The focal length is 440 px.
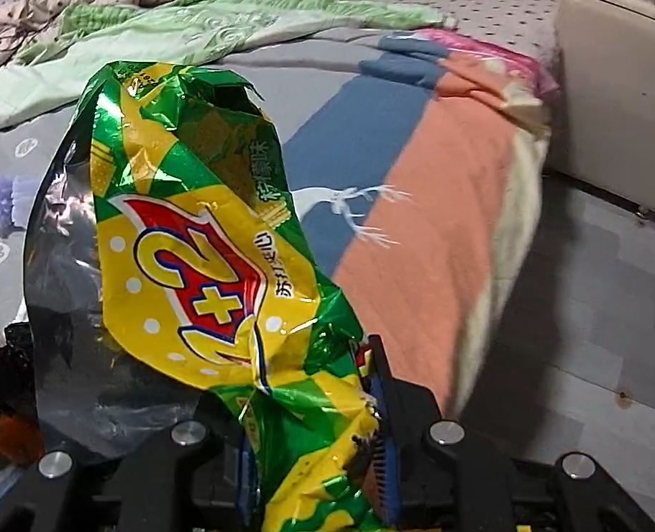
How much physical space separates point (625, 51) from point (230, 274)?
46.20 inches

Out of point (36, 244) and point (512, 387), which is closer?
point (36, 244)

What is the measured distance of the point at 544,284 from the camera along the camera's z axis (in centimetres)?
96.1

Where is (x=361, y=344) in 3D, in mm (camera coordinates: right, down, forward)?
(8, 19, 106)

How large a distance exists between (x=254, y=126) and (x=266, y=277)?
0.054 m

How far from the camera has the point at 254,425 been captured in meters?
0.085

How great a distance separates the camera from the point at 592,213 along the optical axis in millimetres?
1109

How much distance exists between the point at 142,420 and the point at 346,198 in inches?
13.03

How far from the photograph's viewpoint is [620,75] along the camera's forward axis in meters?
0.866

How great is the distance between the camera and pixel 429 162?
42.9cm

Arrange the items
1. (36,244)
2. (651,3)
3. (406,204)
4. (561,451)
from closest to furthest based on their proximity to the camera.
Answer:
1. (36,244)
2. (406,204)
3. (561,451)
4. (651,3)

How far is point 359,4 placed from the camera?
107.0 centimetres

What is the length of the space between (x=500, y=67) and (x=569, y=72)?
0.561m

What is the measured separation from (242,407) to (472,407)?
0.794 m

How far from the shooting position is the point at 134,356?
0.087m

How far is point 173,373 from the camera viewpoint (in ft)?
0.286

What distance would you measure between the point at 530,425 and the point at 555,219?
609mm

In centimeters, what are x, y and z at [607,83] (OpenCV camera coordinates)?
(72.9, -45.7, 90.0)

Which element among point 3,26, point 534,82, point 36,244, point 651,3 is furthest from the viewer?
point 3,26

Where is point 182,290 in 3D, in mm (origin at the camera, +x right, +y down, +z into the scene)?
(-32, 6, 96)

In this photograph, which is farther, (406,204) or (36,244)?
(406,204)

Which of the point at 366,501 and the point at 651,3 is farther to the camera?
the point at 651,3

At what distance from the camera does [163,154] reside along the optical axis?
10.2cm
